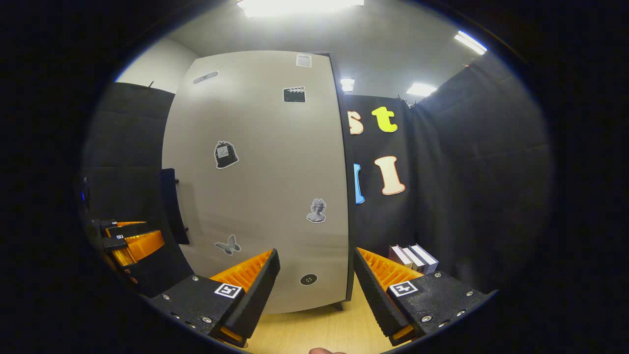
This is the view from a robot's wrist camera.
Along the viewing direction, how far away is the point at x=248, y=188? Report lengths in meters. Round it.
0.28 m
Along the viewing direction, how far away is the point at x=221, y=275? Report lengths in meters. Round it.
0.08 m
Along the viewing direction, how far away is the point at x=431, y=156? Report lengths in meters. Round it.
0.90 m
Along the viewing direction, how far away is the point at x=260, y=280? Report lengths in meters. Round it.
0.09 m
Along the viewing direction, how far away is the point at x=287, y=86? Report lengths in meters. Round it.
0.29 m
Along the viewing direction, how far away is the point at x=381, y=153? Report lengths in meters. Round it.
1.10 m
